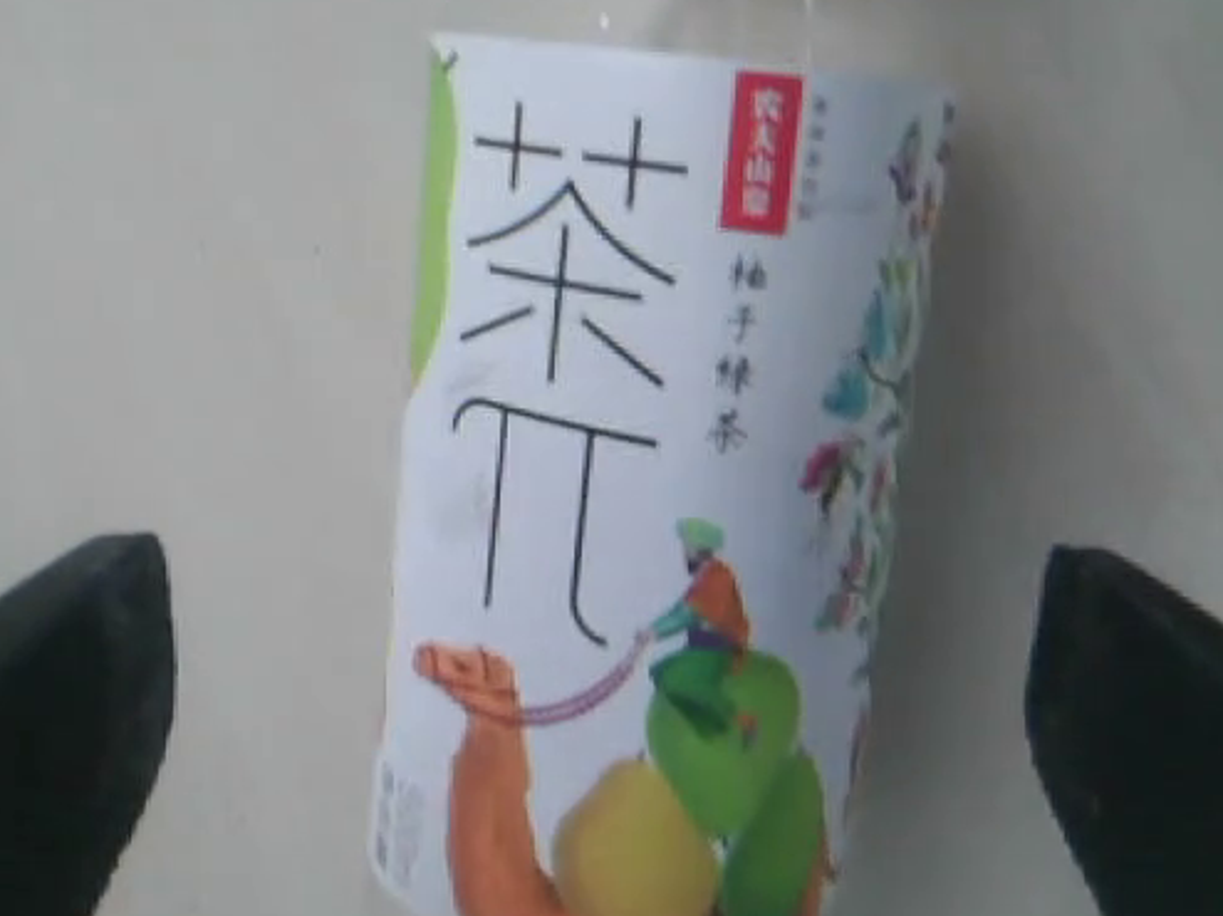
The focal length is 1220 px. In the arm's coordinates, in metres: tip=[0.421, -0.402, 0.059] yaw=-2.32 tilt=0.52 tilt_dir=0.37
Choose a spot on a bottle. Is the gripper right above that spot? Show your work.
Bottle: pixel (659, 511)
Where the gripper would land: (687, 574)
Error right in the image ≈ -0.003 m
Error up in the image ≈ 0.006 m
Image right, in the arm's axes = (cos(yaw), sin(yaw)) = (cos(-2.32), sin(-2.32)) = (-0.681, -0.732)
Image up, in the arm's axes = (-sin(yaw), cos(yaw)) = (0.732, -0.681)
Move = error right × image right + error up × image up = -0.003 × (-0.681, -0.732) + 0.006 × (0.732, -0.681) = (0.006, -0.002) m
Goal = tip + move = (0.421, -0.402) + (0.006, -0.002) = (0.427, -0.404) m
Length of the move = √(0.006² + (-0.002)²) = 0.006 m
Lined up (within 0.02 m)? 0.006 < 0.02, so yes
